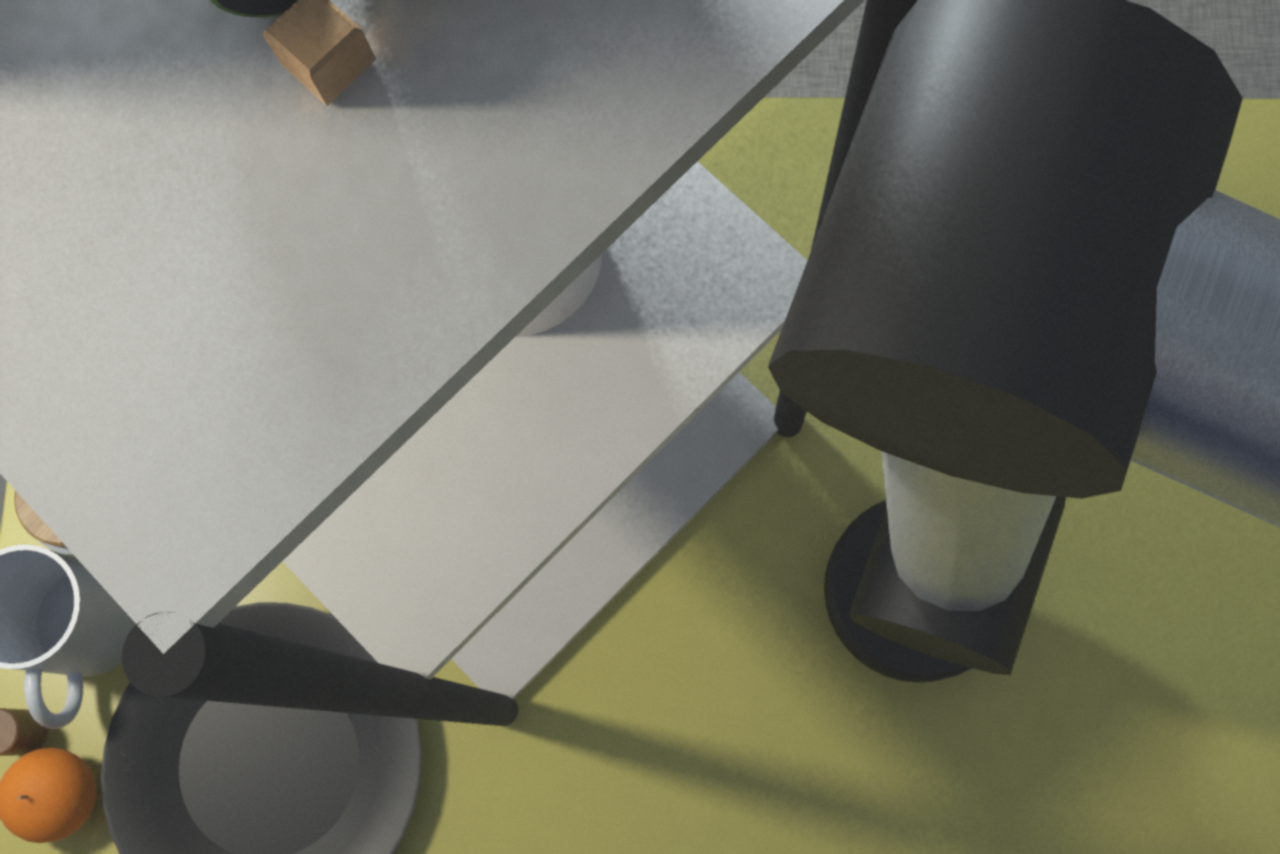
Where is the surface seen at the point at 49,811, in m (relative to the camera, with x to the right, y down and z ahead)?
(-0.382, 0.248, 0.894)

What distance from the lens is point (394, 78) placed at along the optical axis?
38.2 cm

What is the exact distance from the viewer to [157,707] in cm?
94.5

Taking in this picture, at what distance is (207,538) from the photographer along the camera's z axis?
0.355 meters

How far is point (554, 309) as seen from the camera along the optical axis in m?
0.656

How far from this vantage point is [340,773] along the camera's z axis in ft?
3.081

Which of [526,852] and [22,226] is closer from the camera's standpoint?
[22,226]

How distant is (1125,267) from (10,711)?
82.9 centimetres

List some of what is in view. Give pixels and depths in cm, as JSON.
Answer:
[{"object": "block", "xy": [320, 47], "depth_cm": 36.4}, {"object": "plate", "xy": [259, 765], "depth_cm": 94.2}]

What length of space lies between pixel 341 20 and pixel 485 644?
63.4 cm

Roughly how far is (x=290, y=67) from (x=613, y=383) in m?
0.317

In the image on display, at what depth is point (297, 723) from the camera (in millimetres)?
948

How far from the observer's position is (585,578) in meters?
0.952

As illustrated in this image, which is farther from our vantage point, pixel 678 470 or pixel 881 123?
pixel 678 470

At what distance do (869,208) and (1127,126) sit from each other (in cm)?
6.3

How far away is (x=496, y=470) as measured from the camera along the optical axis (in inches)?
26.12

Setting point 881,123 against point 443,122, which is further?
point 443,122

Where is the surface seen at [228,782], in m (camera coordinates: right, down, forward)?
(-0.280, 0.242, 0.941)
